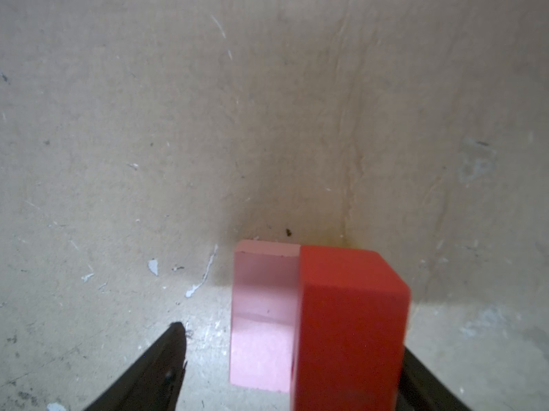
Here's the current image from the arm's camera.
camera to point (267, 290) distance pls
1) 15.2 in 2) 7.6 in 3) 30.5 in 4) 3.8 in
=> 4
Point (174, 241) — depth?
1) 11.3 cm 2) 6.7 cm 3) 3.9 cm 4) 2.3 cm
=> 1
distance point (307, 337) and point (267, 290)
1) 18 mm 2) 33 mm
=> 2
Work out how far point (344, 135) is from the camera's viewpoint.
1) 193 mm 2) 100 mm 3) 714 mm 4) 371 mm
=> 2
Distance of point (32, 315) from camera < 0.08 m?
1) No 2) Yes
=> 1
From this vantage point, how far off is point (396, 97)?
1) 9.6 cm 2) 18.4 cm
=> 1
